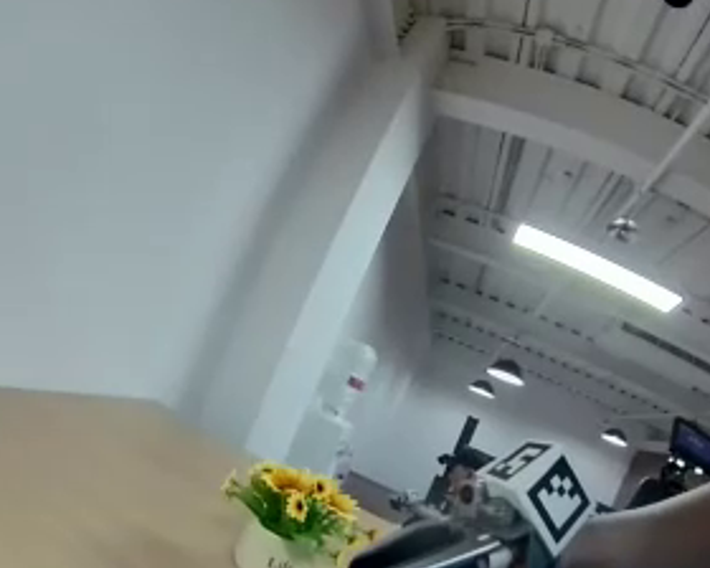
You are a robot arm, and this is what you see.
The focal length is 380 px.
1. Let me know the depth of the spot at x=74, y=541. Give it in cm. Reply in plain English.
The spot at x=74, y=541 sits 33.0 cm from the camera.
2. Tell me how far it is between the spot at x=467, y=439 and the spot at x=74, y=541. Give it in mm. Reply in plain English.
The direct distance between the spot at x=467, y=439 and the spot at x=74, y=541 works out to 4021 mm.
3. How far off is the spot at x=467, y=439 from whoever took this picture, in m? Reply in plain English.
The range from the camera to the spot at x=467, y=439 is 3.773 m.
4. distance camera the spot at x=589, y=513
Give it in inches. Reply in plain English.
The spot at x=589, y=513 sits 9.1 in from the camera.
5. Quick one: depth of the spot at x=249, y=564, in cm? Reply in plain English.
Along the camera's viewing axis, the spot at x=249, y=564 is 41.7 cm out.
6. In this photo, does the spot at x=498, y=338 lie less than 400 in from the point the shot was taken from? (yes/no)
Yes
